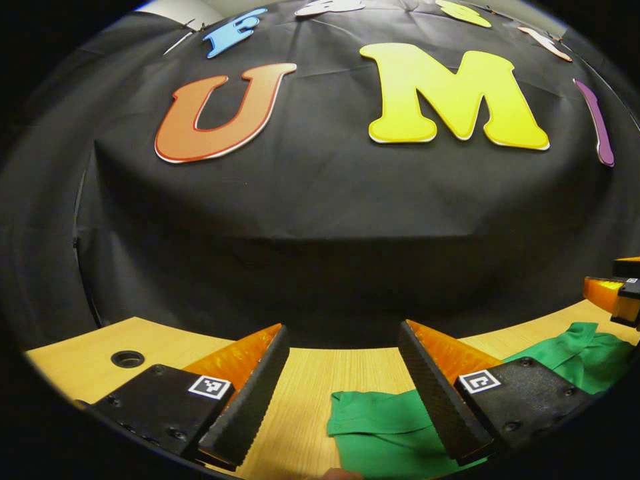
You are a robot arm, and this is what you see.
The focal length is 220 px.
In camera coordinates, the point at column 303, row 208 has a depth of 30.0 cm.
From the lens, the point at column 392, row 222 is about 27.8 cm away.
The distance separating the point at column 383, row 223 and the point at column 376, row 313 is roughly 16.0 cm.
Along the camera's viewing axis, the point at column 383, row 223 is 28.0 cm out.
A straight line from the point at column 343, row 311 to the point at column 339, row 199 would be 19.4 cm long.
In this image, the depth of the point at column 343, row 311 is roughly 31.8 cm.
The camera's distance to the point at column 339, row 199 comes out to 29.0 cm.
